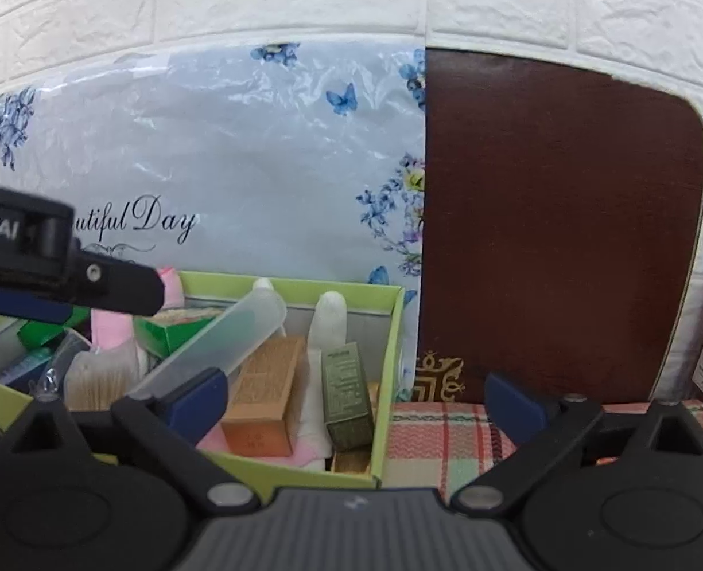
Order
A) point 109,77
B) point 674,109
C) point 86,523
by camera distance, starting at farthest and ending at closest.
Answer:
point 109,77
point 674,109
point 86,523

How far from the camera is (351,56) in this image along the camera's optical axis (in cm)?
23.3

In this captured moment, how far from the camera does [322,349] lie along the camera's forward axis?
10.83 inches

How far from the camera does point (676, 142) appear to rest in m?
0.217

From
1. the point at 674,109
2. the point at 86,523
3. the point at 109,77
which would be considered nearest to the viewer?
the point at 86,523

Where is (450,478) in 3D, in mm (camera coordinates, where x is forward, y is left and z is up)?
(233, -59, -117)

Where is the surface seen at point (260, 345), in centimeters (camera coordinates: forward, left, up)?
(24.6, 5.4, -3.5)

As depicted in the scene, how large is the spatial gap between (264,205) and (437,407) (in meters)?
0.186

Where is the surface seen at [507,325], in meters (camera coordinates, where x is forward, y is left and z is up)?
(0.282, -0.108, -0.028)

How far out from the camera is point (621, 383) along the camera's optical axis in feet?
0.934

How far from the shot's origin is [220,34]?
0.255 meters

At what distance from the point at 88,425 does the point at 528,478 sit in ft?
0.282

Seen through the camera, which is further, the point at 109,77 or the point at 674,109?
the point at 109,77

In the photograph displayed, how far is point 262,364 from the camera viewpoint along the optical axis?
226 millimetres

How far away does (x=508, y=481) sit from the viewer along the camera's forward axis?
61 millimetres

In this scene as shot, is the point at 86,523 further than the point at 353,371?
No

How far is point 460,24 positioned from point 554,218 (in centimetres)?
14.2

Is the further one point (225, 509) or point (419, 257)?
point (419, 257)

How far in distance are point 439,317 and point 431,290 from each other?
2.1 centimetres

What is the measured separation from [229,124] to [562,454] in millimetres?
261

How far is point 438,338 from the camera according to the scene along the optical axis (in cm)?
29.4

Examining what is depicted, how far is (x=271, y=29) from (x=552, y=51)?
0.628 ft

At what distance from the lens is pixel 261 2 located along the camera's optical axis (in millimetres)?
243
